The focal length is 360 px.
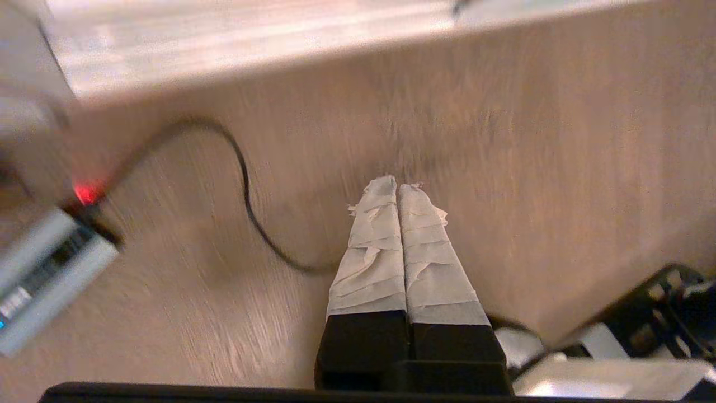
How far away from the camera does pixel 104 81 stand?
0.54 m

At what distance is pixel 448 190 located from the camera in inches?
36.20

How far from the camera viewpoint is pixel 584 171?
1.14m

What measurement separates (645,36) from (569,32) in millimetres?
386

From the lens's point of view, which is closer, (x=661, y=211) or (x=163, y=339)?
(x=163, y=339)

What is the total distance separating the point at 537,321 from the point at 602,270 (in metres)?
0.32

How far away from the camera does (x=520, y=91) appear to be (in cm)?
99.1

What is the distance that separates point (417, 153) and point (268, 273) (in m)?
0.43

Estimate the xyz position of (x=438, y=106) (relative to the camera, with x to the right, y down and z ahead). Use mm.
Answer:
(194, -240, 883)

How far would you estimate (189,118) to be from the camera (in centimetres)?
65.5

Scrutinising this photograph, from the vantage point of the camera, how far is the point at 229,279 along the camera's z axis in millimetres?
713

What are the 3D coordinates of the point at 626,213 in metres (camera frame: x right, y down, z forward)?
(0.916, 0.028, 1.235)

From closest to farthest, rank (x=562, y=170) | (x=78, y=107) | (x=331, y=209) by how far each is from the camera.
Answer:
(x=78, y=107), (x=331, y=209), (x=562, y=170)

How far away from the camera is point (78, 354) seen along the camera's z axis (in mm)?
618

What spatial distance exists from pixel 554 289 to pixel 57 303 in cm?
120.2

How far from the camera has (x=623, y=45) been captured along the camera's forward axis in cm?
116.7

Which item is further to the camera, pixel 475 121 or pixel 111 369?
pixel 475 121

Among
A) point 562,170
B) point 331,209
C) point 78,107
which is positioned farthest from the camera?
point 562,170

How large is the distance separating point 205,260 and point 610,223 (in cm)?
124.1

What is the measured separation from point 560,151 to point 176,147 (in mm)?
1027

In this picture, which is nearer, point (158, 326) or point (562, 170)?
point (158, 326)

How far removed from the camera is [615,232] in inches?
48.02

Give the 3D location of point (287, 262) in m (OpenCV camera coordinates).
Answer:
(-0.145, 0.118, 0.760)
